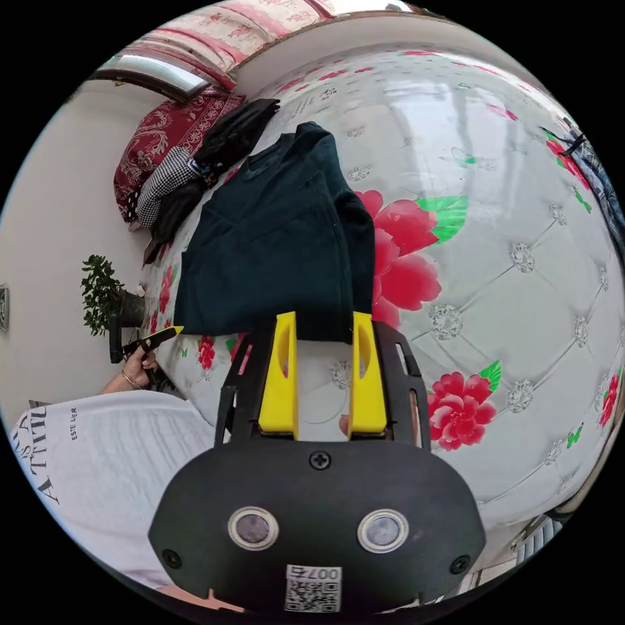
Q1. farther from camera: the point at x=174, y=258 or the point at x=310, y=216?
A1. point at x=174, y=258

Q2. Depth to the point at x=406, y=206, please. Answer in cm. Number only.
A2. 19.9

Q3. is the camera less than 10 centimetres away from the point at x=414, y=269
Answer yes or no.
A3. No.

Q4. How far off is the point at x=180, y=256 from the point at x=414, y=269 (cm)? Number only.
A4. 82.7

